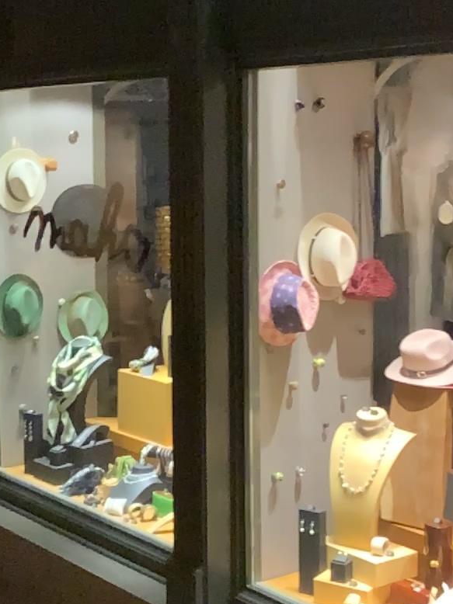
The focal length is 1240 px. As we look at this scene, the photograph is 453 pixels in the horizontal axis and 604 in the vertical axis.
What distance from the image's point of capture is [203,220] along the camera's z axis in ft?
13.9

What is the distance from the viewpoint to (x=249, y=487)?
4471mm

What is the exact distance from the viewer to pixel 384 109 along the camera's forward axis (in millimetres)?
4600

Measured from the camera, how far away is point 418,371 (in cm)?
454

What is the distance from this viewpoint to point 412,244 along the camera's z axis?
15.5ft

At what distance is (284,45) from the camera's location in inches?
154

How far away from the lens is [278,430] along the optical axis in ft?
14.9

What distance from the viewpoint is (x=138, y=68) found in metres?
4.72

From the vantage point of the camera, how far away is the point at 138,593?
4653 mm
